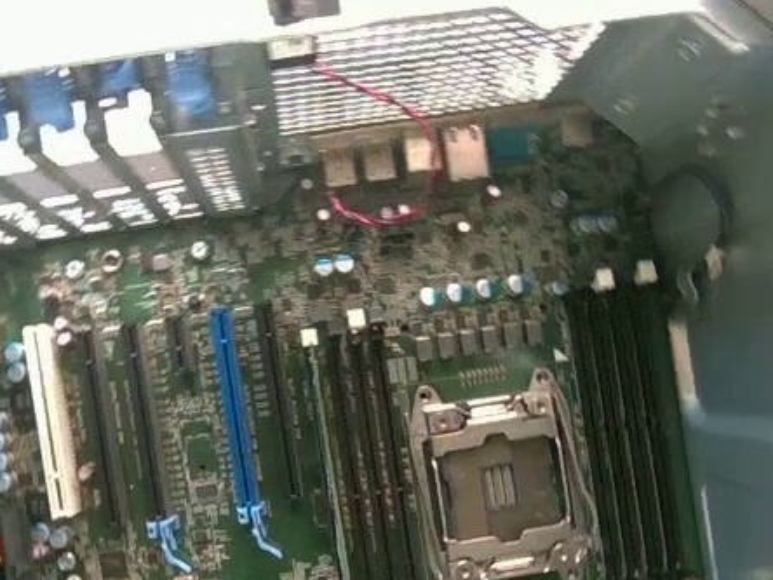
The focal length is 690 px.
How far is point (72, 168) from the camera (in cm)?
23.1
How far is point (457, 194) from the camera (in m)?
0.325
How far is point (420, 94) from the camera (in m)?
0.265
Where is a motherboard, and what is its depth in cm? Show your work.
Position in the image: (288, 418)
Edge pixels: (31, 545), (677, 425)
Span in pixels = √((677 - 31)² + (545 - 425)²) = 657 px
Physical span ≈ 30.9 cm
Depth = focal length · physical span / span in pixels = 690 · 30.9 / 657 = 32.5 cm
